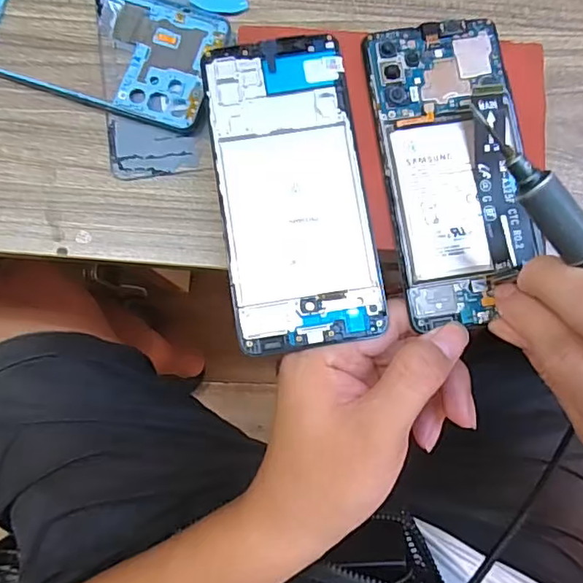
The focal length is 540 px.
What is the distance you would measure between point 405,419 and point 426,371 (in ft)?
0.076

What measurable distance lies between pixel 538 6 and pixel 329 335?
24.4cm

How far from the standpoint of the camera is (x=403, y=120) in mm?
264

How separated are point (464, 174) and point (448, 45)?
0.069 m

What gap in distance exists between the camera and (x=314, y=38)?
10.68 inches

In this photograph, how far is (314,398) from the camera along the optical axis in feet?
0.817

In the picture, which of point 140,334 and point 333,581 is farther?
point 140,334

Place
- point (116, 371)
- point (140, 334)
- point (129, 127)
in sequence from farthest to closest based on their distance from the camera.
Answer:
point (140, 334), point (116, 371), point (129, 127)

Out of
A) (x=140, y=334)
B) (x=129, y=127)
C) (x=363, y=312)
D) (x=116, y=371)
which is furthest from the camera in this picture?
(x=140, y=334)

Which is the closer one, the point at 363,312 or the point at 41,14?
the point at 363,312

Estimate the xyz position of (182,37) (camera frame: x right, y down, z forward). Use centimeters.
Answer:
(-6.3, -14.8, 31.2)

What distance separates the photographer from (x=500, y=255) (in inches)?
9.86

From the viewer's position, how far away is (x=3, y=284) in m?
0.470

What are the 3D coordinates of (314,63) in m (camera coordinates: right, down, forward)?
(0.012, -0.116, 0.271)

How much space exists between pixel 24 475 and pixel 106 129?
0.300 metres

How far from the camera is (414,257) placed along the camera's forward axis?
25.6 cm

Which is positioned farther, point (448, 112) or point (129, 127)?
point (129, 127)

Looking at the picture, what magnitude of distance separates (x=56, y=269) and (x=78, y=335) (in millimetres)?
77

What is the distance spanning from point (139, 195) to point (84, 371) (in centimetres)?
22.9

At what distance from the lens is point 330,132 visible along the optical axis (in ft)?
0.870

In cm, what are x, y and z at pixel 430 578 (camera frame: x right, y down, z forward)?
(9.0, 18.5, 34.7)

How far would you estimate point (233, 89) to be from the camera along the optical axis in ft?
0.882

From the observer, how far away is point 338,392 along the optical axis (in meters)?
0.251
